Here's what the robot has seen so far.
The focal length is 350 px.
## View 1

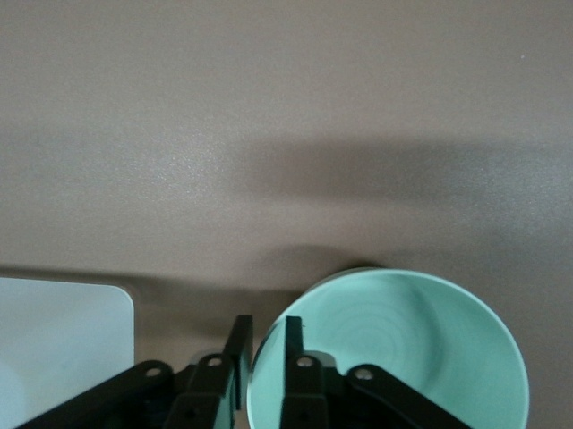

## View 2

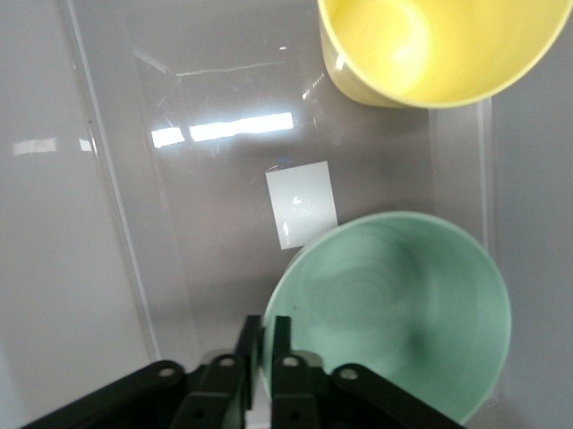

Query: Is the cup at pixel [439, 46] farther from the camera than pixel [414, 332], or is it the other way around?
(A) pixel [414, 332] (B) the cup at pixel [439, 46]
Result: (A) pixel [414, 332]
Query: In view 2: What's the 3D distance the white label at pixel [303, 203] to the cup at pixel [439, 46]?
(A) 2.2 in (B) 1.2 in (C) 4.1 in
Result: (C) 4.1 in
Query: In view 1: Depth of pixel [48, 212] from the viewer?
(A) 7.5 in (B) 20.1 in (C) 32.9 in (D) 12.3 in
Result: (A) 7.5 in
